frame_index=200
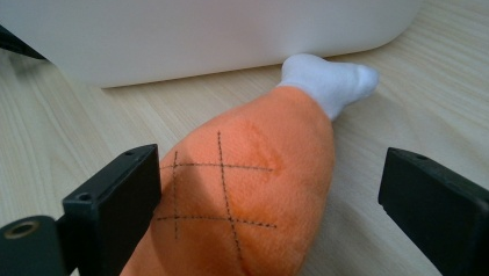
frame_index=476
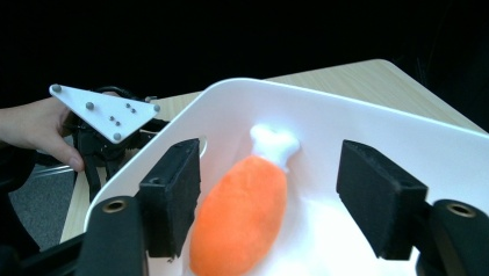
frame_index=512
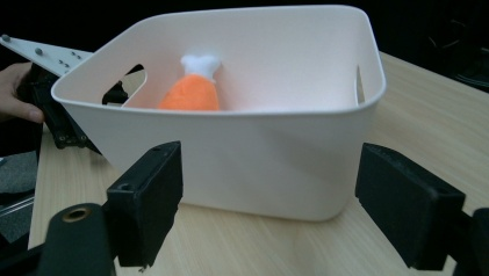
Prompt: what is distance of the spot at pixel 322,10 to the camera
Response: 274 mm.

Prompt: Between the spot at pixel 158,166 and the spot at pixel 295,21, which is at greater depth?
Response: The spot at pixel 295,21.

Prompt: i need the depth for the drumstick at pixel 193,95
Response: 302 mm.

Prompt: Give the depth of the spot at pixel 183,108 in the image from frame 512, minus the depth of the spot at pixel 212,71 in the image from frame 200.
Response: 124 mm.

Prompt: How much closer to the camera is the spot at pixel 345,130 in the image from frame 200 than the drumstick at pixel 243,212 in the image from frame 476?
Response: 82 mm.

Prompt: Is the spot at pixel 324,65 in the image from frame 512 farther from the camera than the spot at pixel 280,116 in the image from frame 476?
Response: Yes.

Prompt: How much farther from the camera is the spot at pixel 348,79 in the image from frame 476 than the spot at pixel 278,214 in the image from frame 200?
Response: 400 mm.

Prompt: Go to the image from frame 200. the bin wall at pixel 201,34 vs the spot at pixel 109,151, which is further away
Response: The spot at pixel 109,151.

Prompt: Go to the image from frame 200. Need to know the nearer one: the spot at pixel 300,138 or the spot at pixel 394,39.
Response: The spot at pixel 300,138.

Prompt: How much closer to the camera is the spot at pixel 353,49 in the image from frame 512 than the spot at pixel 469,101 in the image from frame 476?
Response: 810 mm.

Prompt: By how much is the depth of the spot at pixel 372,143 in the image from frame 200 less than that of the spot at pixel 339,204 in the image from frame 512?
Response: 91 mm.

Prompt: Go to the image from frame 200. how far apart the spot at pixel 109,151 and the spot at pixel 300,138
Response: 136 mm.

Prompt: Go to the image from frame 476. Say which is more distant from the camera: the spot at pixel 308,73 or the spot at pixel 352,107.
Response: The spot at pixel 308,73.

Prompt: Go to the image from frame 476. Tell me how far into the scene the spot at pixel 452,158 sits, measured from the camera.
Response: 200 mm.

